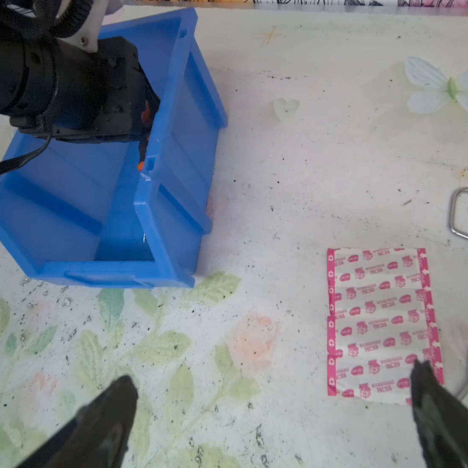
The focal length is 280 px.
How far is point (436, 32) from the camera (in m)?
0.347
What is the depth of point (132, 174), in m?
0.360
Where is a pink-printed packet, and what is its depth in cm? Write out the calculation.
Pixel: (381, 322)
Endpoints: (327, 327), (436, 327)
Size in the image = 436 - 327 = 109 px
True size ≈ 8.7 cm
Depth = focal length · true size / size in the image = 280 · 8.7 / 109 = 22.3 cm
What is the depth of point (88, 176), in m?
0.319
